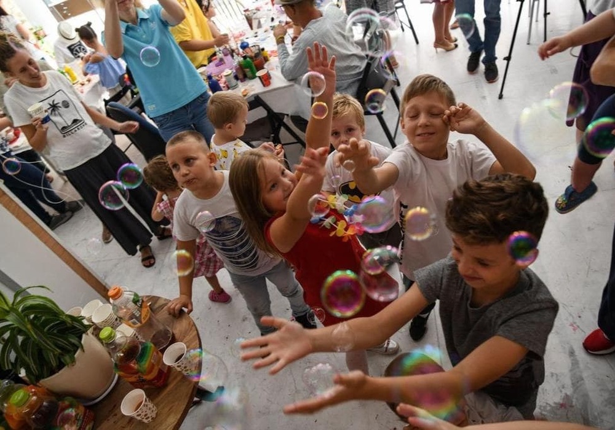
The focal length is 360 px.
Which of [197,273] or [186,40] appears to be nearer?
[197,273]

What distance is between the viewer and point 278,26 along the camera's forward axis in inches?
116

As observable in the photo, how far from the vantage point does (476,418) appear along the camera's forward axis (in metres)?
1.11

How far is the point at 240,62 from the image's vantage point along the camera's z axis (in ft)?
10.6

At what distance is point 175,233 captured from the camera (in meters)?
1.68

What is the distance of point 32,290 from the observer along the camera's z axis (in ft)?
6.94

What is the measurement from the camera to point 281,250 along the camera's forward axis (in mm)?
1227

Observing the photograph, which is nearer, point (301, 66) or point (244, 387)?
point (244, 387)

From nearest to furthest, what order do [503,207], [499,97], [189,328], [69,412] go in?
1. [503,207]
2. [69,412]
3. [189,328]
4. [499,97]

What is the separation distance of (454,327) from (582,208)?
1722mm

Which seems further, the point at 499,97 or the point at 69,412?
the point at 499,97

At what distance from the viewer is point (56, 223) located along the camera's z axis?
159 inches

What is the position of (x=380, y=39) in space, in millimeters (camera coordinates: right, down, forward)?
(621, -1502, 3033)

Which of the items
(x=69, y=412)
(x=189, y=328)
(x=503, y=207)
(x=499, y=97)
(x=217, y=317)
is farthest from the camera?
(x=499, y=97)

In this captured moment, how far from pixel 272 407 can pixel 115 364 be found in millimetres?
961

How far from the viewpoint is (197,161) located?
1531 millimetres

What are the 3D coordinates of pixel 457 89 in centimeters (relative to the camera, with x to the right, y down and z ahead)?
(154, -128, 363)

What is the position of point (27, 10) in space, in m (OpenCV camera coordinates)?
(-5.57, -4.09, 7.09)

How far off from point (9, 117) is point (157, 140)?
97 cm

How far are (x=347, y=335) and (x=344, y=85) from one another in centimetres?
222

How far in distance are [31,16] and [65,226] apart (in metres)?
5.89

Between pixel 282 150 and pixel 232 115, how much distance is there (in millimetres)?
386

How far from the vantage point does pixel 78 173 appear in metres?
2.66
